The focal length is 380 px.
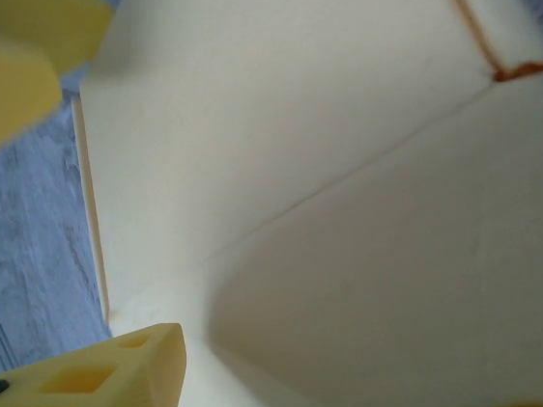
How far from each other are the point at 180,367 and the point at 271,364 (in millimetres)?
22

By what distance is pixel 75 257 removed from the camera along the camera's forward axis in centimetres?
31.1

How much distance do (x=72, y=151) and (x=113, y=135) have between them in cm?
18.4

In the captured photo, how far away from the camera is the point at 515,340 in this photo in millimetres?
59

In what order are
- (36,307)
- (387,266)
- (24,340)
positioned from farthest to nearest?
1. (24,340)
2. (36,307)
3. (387,266)

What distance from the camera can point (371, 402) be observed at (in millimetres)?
76

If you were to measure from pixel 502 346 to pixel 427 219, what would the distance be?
24 mm

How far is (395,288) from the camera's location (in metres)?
0.07

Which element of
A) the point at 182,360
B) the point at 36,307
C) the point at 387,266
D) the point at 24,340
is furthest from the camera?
the point at 24,340

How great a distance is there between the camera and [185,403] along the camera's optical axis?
116mm

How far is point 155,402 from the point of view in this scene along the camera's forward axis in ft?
0.25

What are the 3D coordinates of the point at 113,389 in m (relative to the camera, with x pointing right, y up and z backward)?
(-0.026, -0.031, -0.064)

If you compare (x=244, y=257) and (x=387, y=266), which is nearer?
(x=387, y=266)

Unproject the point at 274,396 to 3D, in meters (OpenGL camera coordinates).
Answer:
(0.001, -0.047, -0.092)

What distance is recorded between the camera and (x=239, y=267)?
0.10m

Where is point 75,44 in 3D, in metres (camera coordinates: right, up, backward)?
(-0.079, 0.064, -0.153)

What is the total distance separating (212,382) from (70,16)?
143mm

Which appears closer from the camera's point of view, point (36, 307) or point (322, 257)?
point (322, 257)

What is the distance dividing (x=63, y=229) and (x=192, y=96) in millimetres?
273

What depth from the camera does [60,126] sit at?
32.8cm

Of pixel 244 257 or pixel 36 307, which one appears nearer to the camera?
pixel 244 257

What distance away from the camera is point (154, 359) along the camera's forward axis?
3.05 inches
